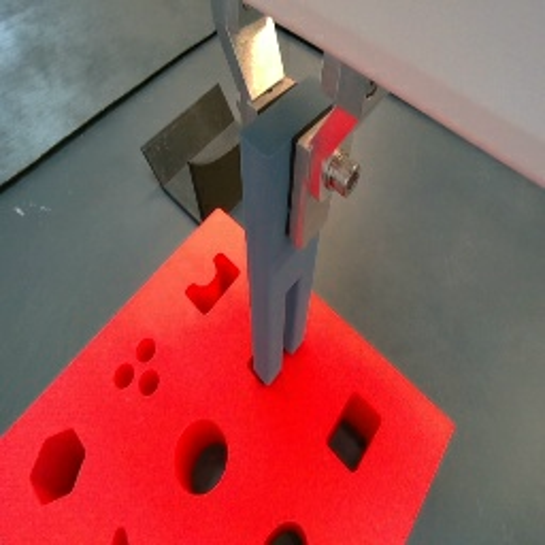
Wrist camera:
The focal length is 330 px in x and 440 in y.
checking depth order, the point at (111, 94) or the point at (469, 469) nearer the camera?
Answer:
the point at (469, 469)
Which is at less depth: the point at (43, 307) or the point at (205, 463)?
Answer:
the point at (205, 463)
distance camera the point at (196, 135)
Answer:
39.8 cm
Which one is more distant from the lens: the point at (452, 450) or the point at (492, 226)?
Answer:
the point at (492, 226)
